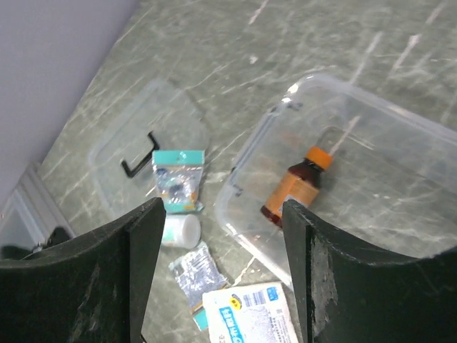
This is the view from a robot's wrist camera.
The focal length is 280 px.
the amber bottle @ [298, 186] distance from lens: 31.3 cm
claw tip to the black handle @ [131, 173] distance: 35.0 cm
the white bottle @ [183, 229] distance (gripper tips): 23.7 cm
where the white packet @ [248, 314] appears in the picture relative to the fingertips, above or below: below
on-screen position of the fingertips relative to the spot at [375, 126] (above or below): below
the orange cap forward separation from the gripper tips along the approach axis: 13.3 cm
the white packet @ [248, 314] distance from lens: 33.5 cm
